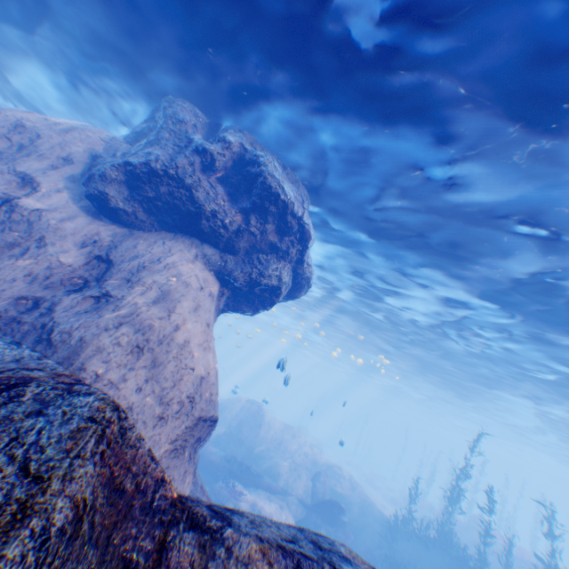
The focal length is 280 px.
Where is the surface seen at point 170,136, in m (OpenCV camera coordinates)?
(-3.29, -4.26, 8.19)

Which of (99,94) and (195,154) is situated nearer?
(195,154)

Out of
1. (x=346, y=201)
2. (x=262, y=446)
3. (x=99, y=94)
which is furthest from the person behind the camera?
(x=262, y=446)

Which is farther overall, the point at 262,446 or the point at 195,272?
the point at 262,446

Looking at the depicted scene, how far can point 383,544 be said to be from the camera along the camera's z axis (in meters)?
15.7

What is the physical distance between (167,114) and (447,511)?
22.9 m

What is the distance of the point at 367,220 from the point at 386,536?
17.4m

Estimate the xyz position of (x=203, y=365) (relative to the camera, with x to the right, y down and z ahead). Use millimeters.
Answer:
(-1890, 1890, 6609)

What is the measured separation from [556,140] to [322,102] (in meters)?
4.95

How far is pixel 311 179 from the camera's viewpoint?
977 cm

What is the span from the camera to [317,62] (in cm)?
627

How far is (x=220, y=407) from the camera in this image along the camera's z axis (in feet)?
83.8

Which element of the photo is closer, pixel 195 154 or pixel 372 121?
pixel 372 121

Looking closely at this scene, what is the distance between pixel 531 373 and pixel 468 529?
16233mm

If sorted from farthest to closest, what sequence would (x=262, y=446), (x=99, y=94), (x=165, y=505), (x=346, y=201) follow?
(x=262, y=446)
(x=99, y=94)
(x=346, y=201)
(x=165, y=505)

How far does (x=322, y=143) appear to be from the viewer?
820 centimetres

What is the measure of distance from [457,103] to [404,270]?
296 inches

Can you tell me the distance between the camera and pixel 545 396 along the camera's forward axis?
18.5 metres

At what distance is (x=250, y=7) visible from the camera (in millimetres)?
5883

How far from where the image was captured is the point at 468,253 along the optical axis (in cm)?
961

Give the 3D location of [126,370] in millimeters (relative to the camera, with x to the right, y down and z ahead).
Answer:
(-2929, 1593, 5281)

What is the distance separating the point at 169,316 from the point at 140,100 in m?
8.52

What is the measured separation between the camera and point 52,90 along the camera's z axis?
12.0 m
